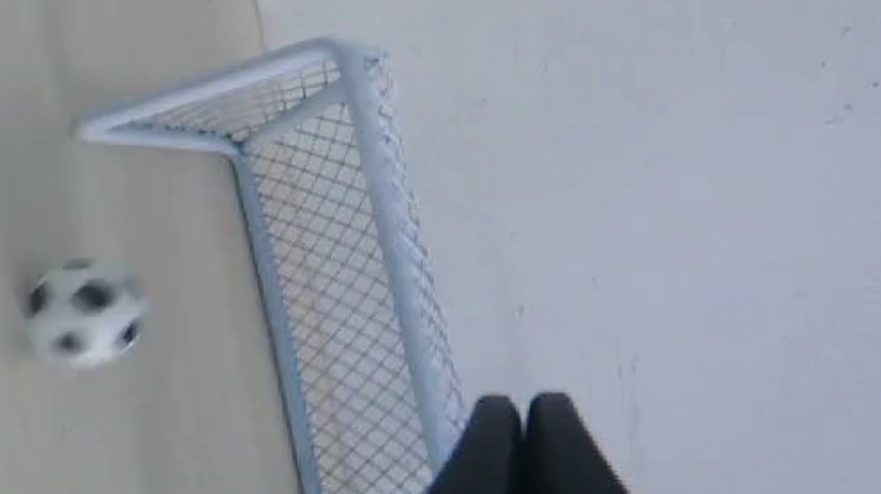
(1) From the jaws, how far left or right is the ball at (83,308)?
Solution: Left: 15.5 cm
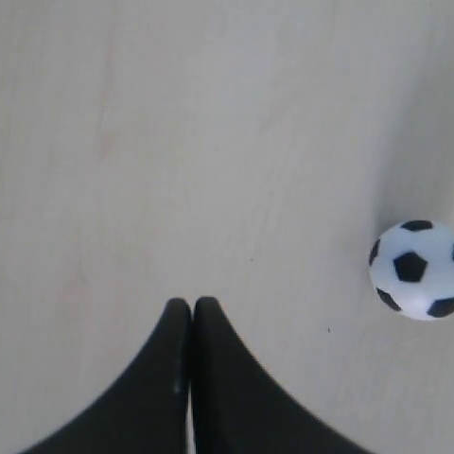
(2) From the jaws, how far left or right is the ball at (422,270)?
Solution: Right: 7.5 cm
